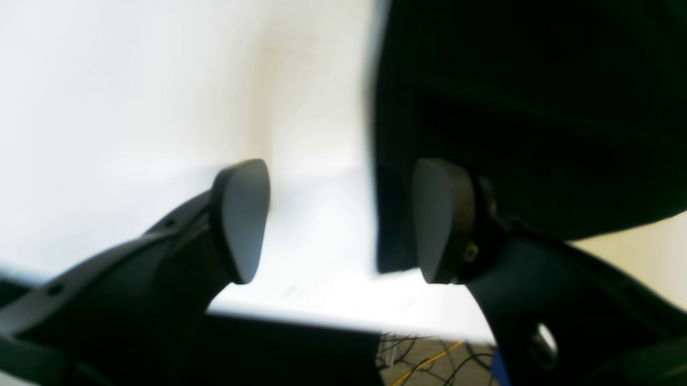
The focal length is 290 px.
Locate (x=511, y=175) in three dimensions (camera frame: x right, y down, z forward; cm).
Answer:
(7.9, -1.0, 14.2)

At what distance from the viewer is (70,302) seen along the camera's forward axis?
5.0 centimetres

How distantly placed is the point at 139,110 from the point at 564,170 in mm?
196

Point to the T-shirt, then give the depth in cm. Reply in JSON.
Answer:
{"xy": [536, 106], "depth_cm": 13.9}

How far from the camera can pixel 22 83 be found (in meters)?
0.111

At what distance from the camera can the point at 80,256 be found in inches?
4.61

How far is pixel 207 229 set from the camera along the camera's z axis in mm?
77

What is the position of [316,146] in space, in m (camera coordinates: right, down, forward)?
(-0.014, -0.021, 0.126)

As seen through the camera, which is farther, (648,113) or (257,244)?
(648,113)

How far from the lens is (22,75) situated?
110mm

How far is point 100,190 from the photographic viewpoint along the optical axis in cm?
11.6

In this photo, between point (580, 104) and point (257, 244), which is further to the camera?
point (580, 104)

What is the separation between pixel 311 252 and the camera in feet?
0.423

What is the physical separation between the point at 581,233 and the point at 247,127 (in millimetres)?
172

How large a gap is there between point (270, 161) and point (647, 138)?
0.190 meters

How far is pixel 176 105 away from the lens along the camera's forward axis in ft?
0.386

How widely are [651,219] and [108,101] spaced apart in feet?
0.867
